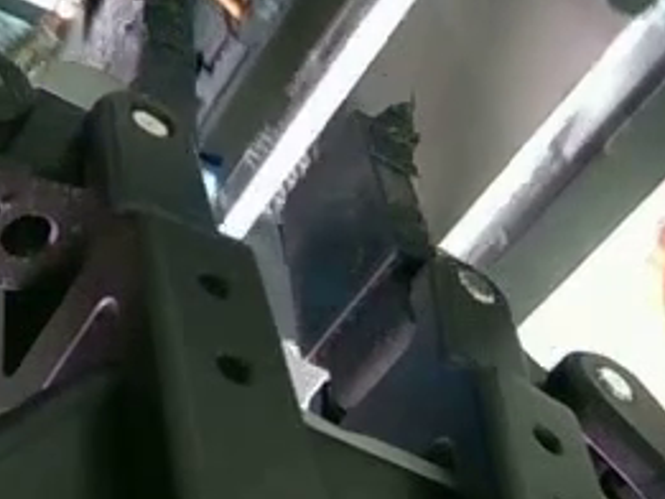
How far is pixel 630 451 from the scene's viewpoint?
0.115 meters

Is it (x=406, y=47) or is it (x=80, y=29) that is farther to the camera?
(x=406, y=47)

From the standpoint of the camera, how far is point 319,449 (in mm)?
90

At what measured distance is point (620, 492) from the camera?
11.5 cm

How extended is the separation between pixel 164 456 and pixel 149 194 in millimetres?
37

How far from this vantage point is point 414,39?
1.038 feet

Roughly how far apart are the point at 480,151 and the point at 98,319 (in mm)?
181

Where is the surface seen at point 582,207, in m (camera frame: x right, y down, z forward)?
(0.050, -0.009, 0.215)

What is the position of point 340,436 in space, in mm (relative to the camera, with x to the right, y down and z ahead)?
(0, 17, 93)

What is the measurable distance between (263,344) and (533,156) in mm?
138

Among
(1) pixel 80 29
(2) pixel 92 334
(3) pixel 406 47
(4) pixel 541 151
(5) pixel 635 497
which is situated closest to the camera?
(2) pixel 92 334

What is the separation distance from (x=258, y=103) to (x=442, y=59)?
101 millimetres

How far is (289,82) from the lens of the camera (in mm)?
209

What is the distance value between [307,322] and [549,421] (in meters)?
0.044

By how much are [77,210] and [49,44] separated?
0.193 metres

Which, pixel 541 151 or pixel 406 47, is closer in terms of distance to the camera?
pixel 541 151

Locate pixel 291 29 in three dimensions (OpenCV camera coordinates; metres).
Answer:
(-0.008, -0.044, 0.200)

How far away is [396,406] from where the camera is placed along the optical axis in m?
0.113

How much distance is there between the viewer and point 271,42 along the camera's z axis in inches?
7.93

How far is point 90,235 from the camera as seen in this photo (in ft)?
0.342

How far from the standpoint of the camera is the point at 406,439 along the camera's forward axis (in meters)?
0.109

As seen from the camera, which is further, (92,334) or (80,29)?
(80,29)

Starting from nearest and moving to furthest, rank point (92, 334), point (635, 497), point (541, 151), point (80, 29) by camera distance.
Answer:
point (92, 334), point (635, 497), point (541, 151), point (80, 29)
